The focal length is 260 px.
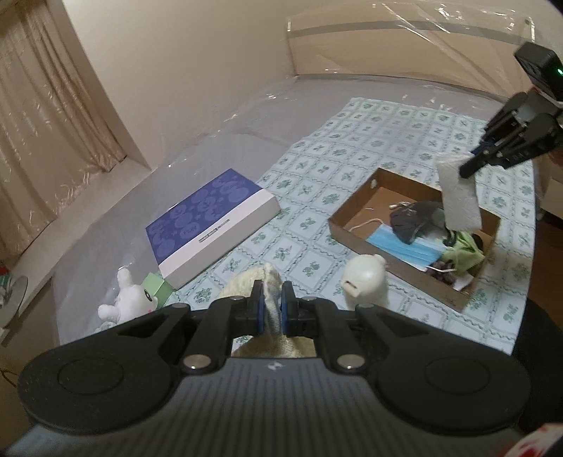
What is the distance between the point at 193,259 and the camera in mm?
631

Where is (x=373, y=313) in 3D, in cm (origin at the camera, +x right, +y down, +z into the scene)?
(3.5, 3.2, 8.4)

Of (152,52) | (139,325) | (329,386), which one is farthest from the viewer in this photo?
(152,52)

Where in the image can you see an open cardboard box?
(352,229)

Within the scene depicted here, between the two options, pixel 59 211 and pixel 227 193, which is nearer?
pixel 227 193

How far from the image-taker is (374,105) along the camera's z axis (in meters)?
1.025

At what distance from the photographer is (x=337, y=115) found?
1.051 meters

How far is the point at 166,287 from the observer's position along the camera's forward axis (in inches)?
24.50

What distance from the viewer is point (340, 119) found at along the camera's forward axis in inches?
39.70

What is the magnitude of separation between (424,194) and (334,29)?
4.417 ft

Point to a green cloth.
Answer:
(465,255)

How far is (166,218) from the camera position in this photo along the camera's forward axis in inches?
31.39

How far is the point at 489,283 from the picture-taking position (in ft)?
1.230

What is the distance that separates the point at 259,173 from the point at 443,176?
0.685m

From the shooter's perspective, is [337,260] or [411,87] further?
[411,87]

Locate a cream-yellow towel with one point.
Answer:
(271, 296)

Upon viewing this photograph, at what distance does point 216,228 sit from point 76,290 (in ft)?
2.234

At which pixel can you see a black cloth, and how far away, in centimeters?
(412, 218), 49.2 centimeters

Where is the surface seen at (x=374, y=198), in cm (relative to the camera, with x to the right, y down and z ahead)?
(25.4, -6.4, 63.7)

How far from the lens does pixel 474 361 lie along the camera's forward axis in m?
0.047

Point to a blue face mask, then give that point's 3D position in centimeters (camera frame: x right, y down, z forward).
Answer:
(405,246), at (26.7, 4.8, 49.0)

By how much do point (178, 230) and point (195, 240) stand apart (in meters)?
0.093
